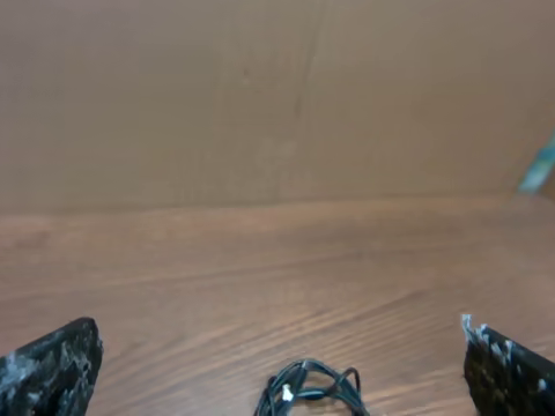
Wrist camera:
1. Point (429, 223) and the brown cardboard wall at (265, 105): which one is nearer to the camera?
The brown cardboard wall at (265, 105).
2. How far off is point (261, 210) from whoever took this picture (inches)?
Around 26.1 inches.
3. Tell me how far into the scene point (132, 340) sits, measured from the camera. I need it in inches.
Around 16.2 inches.
4. Which has the larger distance to the camera, point (45, 361) or point (464, 83)?
Point (464, 83).
5. How far back from the lens is point (328, 354) (inches)?
Around 17.4 inches.
